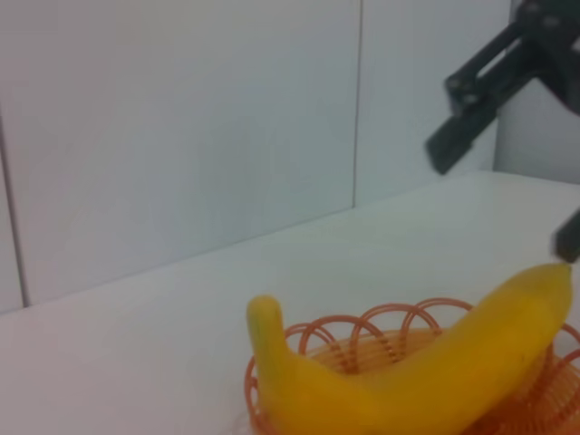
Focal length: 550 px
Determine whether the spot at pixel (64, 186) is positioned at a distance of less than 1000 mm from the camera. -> yes
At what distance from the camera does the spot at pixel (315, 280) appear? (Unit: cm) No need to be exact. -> 47 cm.
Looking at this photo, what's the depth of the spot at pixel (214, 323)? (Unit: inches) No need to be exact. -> About 16 in.
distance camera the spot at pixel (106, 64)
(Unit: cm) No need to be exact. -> I'd say 41 cm.
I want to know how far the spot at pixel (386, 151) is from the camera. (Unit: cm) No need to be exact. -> The spot at pixel (386, 151) sits about 70 cm away.
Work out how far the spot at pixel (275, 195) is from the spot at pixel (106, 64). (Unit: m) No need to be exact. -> Estimated: 0.22 m.
